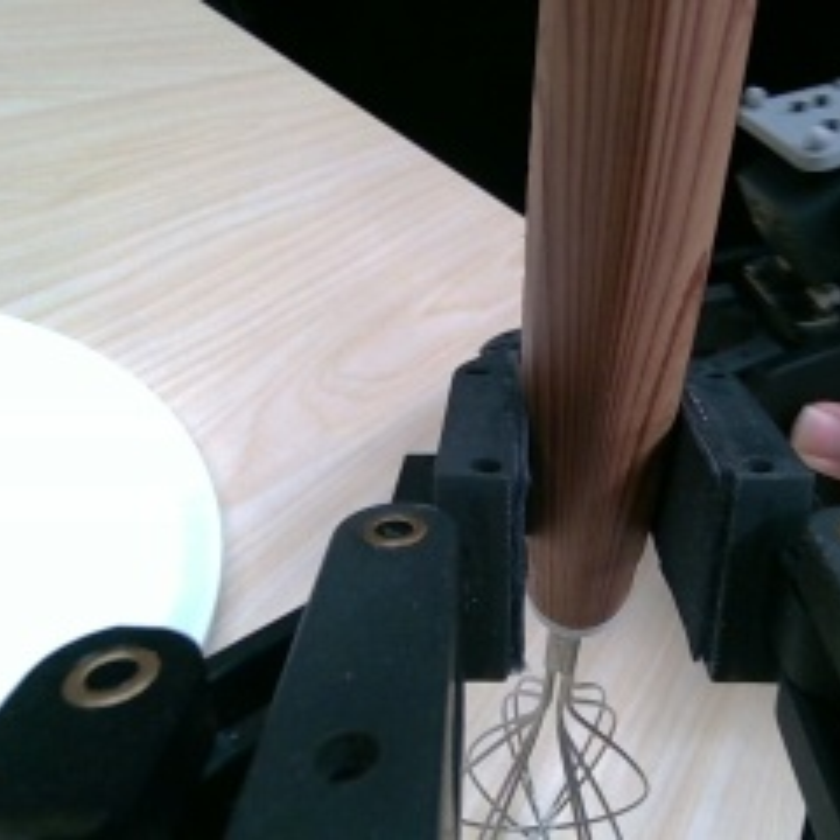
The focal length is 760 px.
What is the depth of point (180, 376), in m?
0.309
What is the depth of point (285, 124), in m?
0.472
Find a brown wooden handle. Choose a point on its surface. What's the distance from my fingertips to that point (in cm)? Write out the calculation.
Where the fingertips would meet: at (606, 434), depth ≈ 11.2 cm
Brown wooden handle: at (638, 68), depth ≈ 6.8 cm
Ahead = object depth - fingertip depth = 6.8 - 11.2 = -4.4 cm
Right of the fingertips ≈ -0.1 cm
Down from the fingertips ≈ -3.3 cm
Distance = √(ahead² + right² + down²) = √((-4.4)² + (-0.1)² + (-3.3)²) = 5.5 cm
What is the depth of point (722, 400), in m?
0.098
